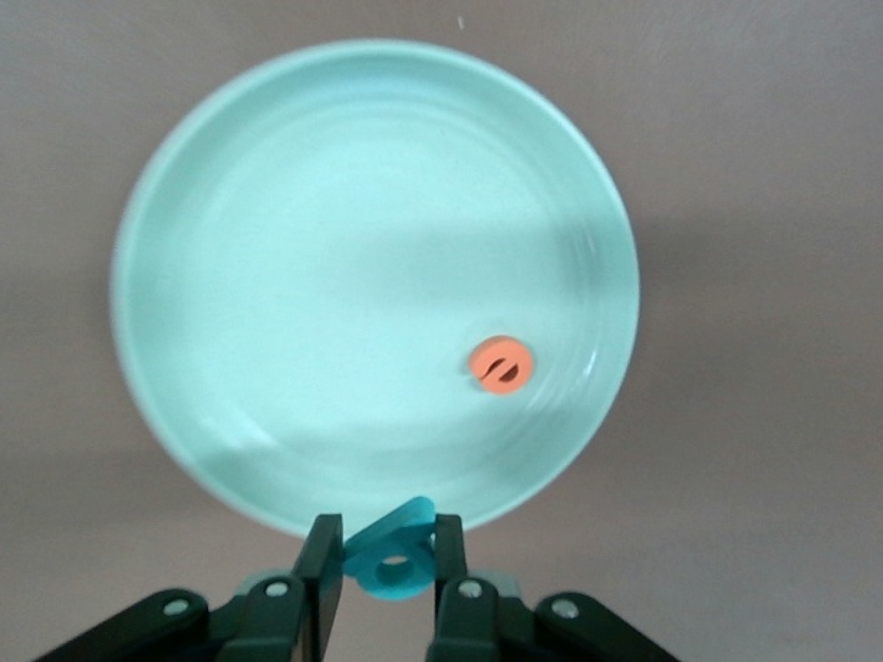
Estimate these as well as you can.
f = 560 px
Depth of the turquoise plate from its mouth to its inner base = 1 in
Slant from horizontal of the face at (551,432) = 42 deg
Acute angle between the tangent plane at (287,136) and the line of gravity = 67 deg
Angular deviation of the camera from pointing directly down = 19 deg
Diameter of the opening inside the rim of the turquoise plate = 7 in
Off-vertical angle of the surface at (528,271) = 85 deg
